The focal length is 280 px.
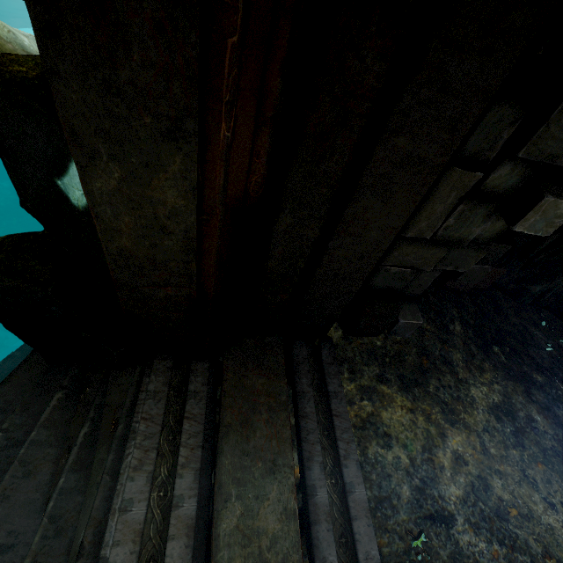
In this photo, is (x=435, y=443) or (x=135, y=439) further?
(x=435, y=443)

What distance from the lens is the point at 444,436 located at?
2754mm

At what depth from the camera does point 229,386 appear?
98.8 inches

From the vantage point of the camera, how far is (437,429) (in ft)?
9.14

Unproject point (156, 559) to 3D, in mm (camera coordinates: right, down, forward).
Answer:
(-790, 1748, 1773)

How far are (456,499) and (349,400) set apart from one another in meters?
1.13

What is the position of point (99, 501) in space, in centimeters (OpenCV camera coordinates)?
(-137, 166, 212)

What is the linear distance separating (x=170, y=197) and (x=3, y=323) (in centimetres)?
277

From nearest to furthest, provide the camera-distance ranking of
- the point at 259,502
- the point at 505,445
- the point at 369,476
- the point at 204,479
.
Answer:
the point at 259,502, the point at 204,479, the point at 369,476, the point at 505,445

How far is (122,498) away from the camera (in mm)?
1897

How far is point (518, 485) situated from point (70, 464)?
13.3ft

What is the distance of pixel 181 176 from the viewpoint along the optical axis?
4.38ft

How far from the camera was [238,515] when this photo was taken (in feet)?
6.44

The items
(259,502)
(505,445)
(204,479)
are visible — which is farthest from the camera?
(505,445)

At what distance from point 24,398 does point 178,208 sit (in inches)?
133

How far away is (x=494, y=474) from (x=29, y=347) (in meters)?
5.81

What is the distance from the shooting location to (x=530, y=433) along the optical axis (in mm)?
3020

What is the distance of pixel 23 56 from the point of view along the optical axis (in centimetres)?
241

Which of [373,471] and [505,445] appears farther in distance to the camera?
[505,445]

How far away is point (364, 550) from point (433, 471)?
3.09ft

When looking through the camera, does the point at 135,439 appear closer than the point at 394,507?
Yes

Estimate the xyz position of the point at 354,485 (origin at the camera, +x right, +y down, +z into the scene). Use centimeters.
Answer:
(59, 163, 226)

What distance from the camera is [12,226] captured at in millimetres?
5977
